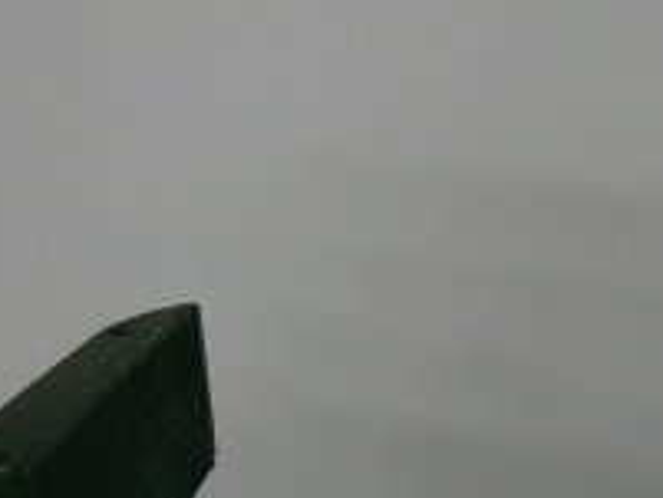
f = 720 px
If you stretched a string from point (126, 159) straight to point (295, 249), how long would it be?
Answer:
5.6 cm
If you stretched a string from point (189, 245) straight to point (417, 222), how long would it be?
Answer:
5.2 cm
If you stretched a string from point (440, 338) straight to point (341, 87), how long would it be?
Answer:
8.5 cm
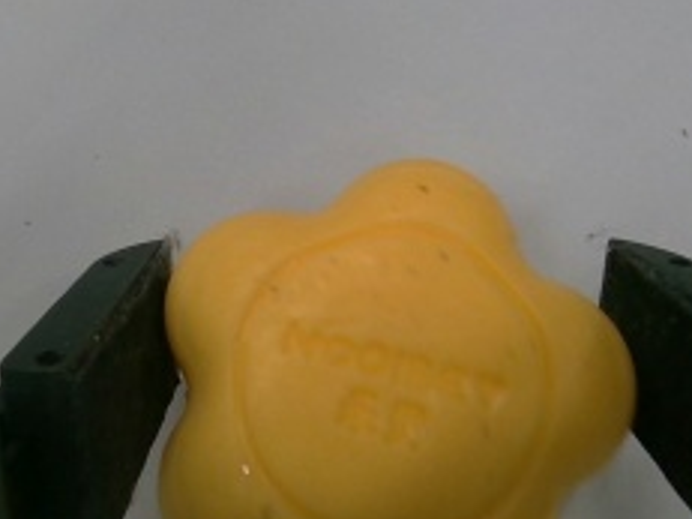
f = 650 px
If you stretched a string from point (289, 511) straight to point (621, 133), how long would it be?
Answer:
10.7 cm
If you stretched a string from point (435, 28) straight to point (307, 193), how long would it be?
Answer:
4.8 cm
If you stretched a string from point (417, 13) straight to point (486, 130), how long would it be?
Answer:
3.2 cm
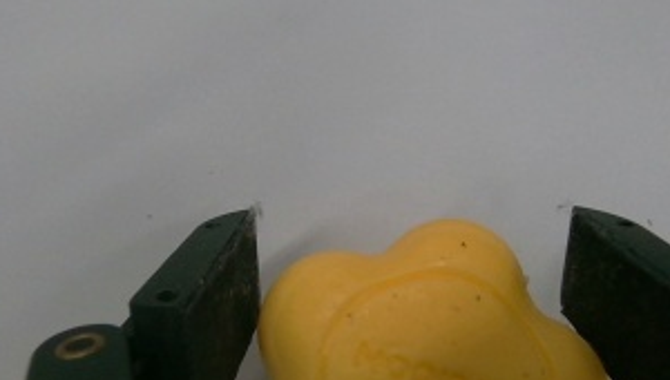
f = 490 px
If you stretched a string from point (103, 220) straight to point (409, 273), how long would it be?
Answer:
8.0 cm
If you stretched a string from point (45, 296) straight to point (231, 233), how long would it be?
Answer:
6.1 cm
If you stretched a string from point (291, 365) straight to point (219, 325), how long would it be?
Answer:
1.3 cm
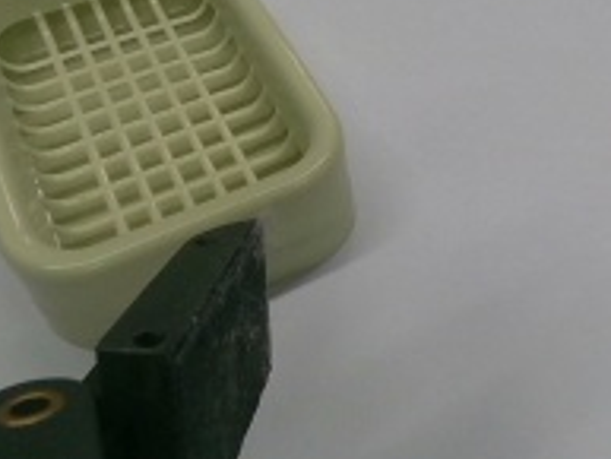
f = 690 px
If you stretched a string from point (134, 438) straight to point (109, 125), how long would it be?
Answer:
15.1 cm
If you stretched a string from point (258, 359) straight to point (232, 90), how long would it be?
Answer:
12.4 cm
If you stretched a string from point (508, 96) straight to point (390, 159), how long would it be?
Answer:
4.8 cm
